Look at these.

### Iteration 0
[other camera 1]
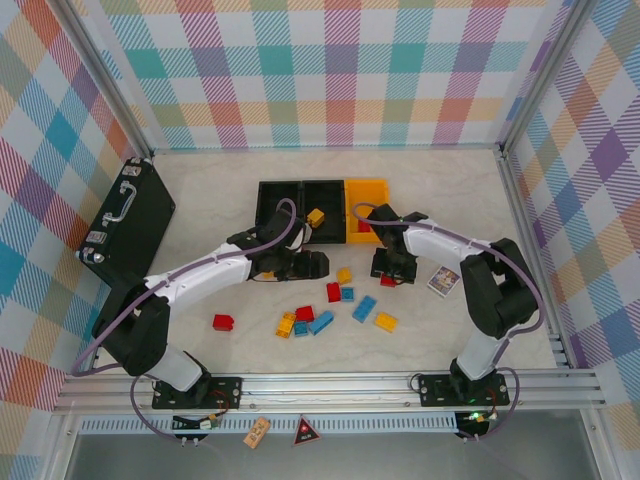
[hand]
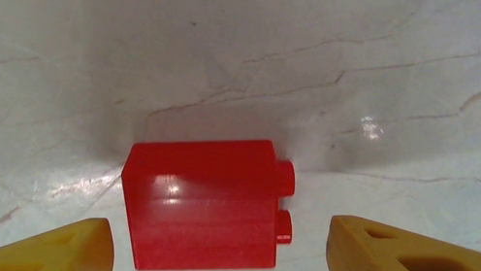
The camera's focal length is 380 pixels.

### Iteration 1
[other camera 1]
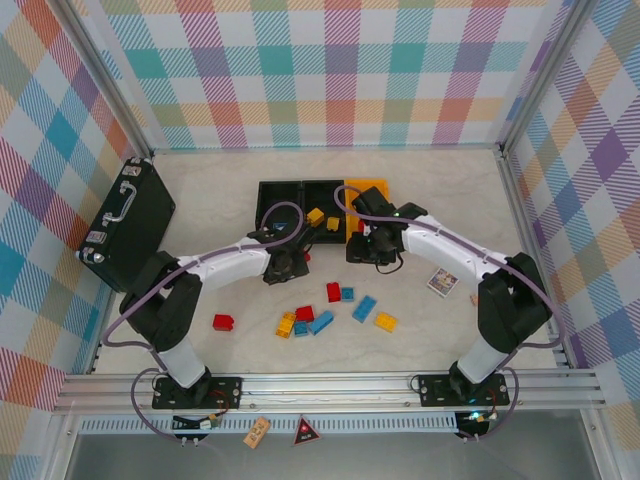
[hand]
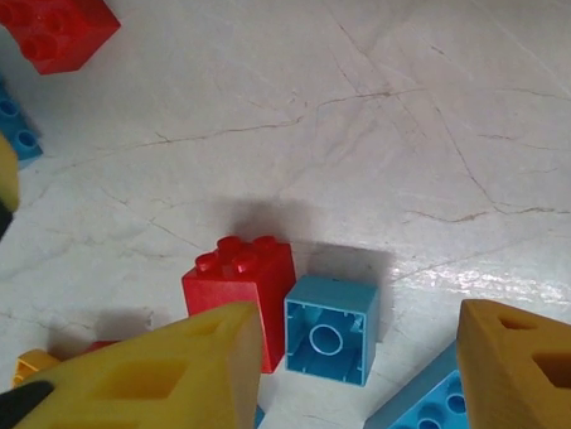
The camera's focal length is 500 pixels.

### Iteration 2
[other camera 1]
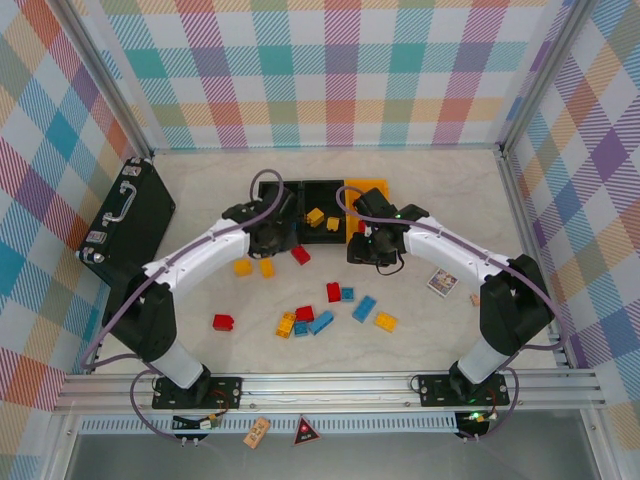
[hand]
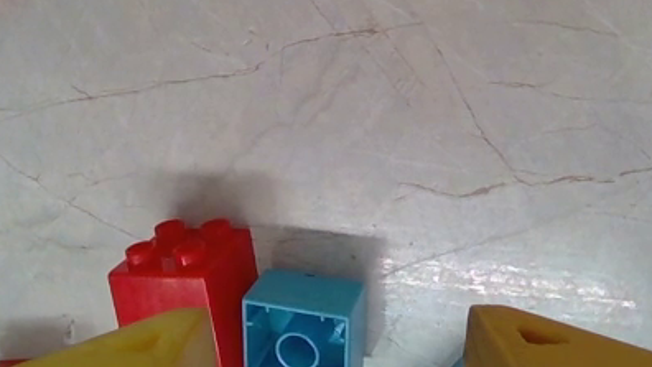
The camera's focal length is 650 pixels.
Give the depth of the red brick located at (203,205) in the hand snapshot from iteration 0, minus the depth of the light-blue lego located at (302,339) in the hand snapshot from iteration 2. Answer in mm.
-98 mm
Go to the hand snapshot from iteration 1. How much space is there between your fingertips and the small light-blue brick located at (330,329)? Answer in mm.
100 mm
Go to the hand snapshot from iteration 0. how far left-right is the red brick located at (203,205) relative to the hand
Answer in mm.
Left 4 mm
